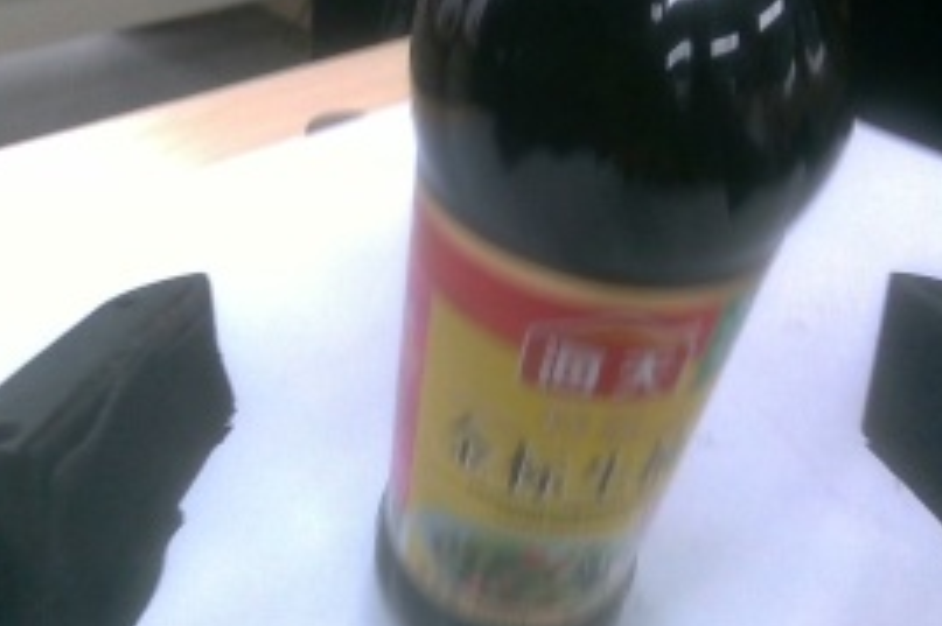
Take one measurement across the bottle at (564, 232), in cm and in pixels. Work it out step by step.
Physical size ~ 5.6 cm
Edge pixels: (413, 223), (776, 246)
Apparent size = sqrt((776 - 413)**2 + (246 - 223)**2) = 364 px
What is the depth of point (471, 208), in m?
0.11
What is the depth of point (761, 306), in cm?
32.2
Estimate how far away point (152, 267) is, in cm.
29.0
